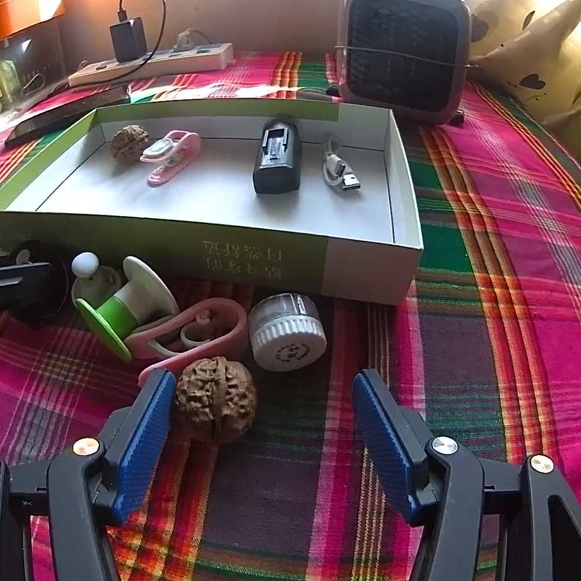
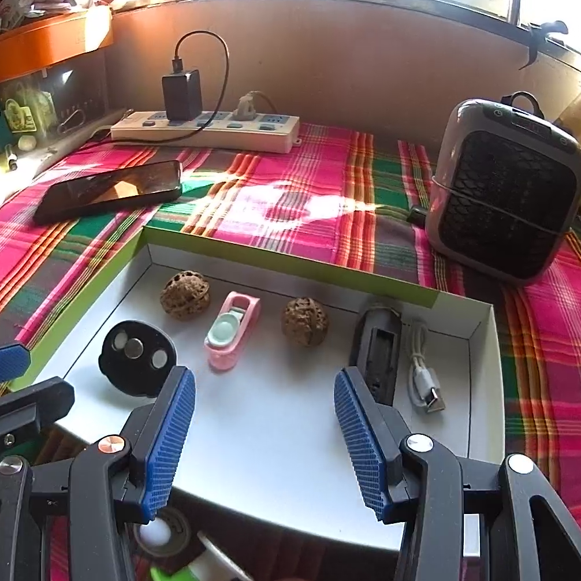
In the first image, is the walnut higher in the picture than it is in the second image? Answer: No
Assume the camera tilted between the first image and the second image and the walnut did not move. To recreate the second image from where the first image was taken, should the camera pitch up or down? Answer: Down
